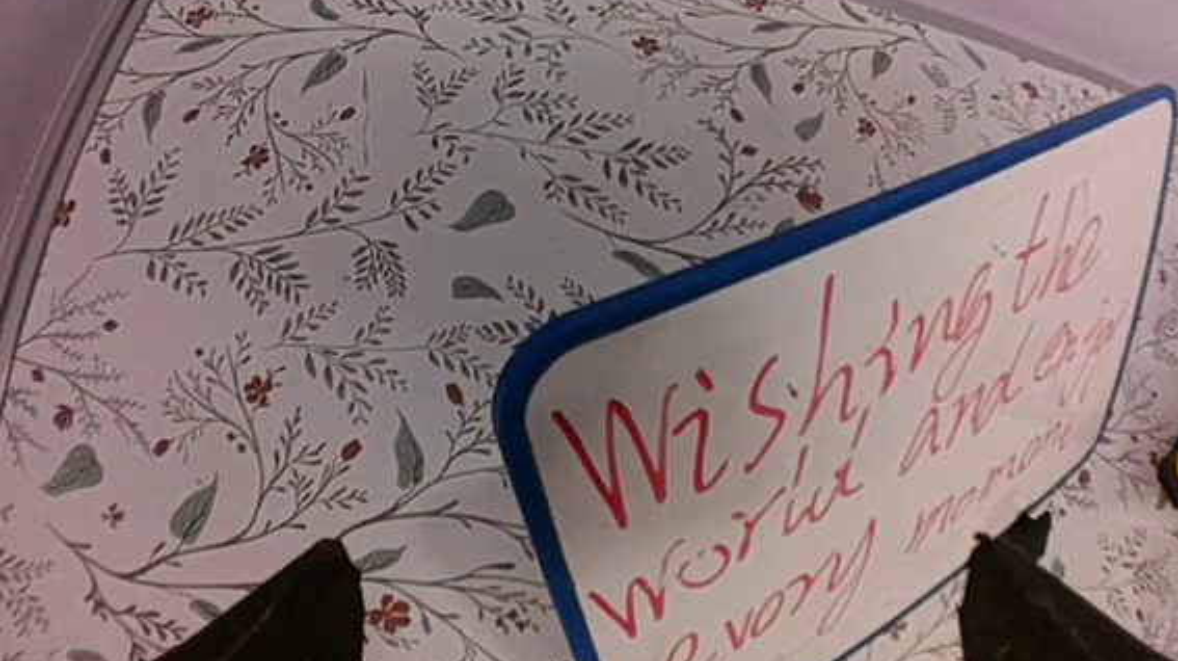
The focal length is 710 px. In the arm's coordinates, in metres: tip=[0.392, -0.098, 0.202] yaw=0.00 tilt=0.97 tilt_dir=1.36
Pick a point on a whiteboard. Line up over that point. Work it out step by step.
Whiteboard: pixel (763, 445)
Spot straight below the gripper: (572, 583)
Error right in the image ≈ 0.046 m
Error up in the image ≈ 0.034 m
Image right, in the arm's axes = (cos(yaw), sin(yaw)) = (cos(0.00), sin(0.00)) = (1.000, 0.000)
Image up, in the arm's axes = (-sin(yaw), cos(yaw)) = (0.000, 1.000)
Move = error right × image right + error up × image up = 0.046 × (1.000, 0.000) + 0.034 × (0.000, 1.000) = (0.046, 0.034) m
Goal = tip + move = (0.392, -0.098) + (0.046, 0.034) = (0.438, -0.064) m
Distance to move = √(0.046² + 0.034²) = 0.057 m
Already lined up (within 0.02 m)? 0.057 ≥ 0.02, so no
